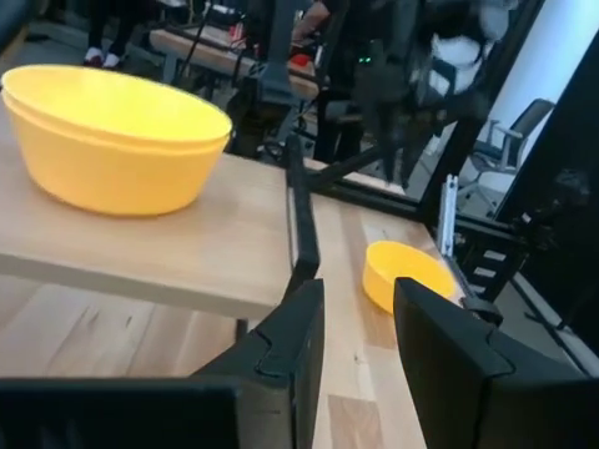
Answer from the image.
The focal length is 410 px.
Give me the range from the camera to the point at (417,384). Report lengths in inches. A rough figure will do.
3 in
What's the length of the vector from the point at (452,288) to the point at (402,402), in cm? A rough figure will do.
18 cm
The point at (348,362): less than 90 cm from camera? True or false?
true
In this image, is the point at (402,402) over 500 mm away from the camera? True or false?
false
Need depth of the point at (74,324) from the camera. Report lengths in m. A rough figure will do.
0.34 m
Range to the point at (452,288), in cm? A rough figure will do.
48 cm
